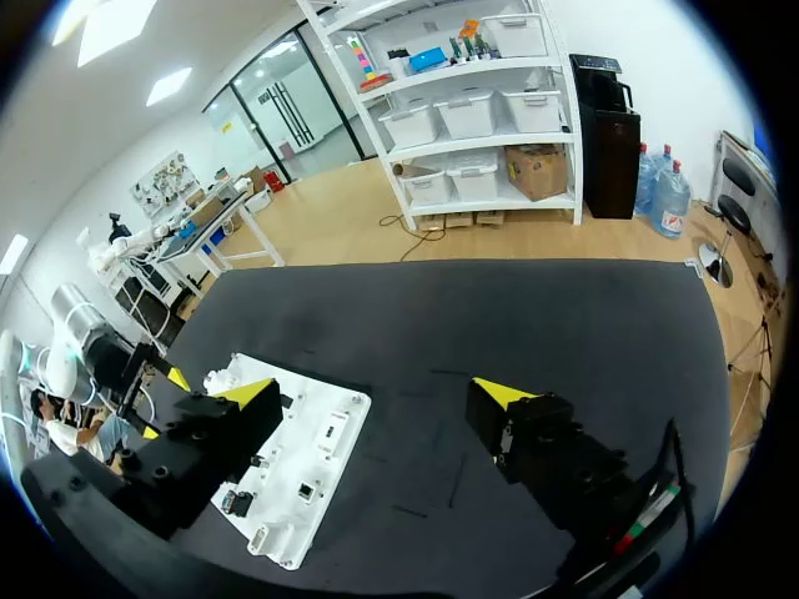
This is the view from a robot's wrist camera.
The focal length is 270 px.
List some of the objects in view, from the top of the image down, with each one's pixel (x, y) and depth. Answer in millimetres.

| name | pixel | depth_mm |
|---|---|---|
| white storage bin | [532, 111] | 873 |
| white storage bin | [470, 112] | 1030 |
| white storage bin | [417, 124] | 1205 |
| white metal shelf | [506, 134] | 1047 |
| cardboard box | [538, 171] | 1121 |
| white storage bin | [473, 174] | 1313 |
| cardboard box | [256, 175] | 3393 |
| white storage bin | [431, 189] | 1490 |
| white metal shelf | [509, 197] | 1344 |
| cardboard box | [483, 217] | 1483 |
| cardboard box | [455, 220] | 1581 |
| cardboard box | [430, 222] | 1708 |
| white plastic panel | [300, 471] | 245 |

